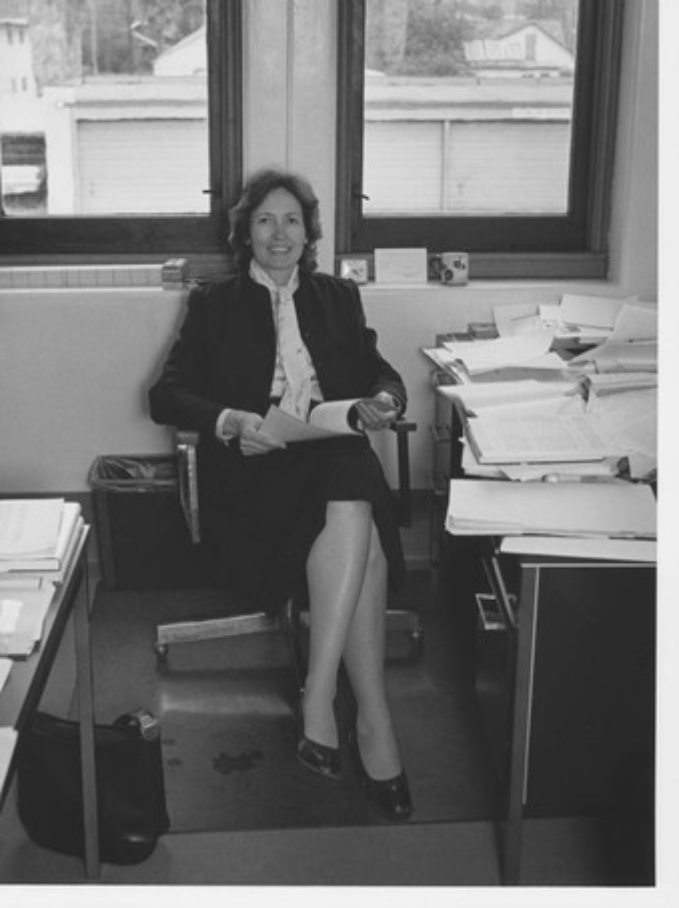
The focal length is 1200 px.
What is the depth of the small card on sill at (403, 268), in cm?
359.6
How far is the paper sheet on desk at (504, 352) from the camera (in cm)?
319.0
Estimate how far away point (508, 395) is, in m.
2.795
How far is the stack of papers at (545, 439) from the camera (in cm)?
238.6
